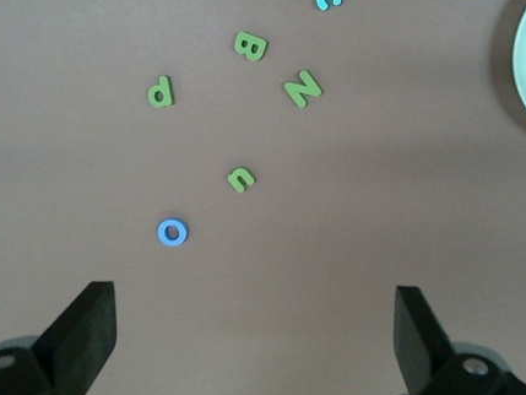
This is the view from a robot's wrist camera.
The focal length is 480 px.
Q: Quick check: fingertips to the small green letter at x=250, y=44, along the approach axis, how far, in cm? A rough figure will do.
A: 34cm
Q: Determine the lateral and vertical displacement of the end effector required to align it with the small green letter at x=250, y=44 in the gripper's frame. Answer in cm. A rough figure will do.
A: 3cm to the left, 12cm up
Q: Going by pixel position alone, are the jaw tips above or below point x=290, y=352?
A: above
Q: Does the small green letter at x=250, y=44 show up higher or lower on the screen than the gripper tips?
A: higher
